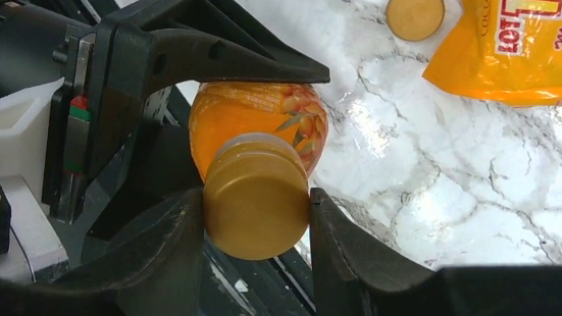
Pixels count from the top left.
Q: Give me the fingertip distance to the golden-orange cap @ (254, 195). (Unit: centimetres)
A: It measures 1.0 cm.
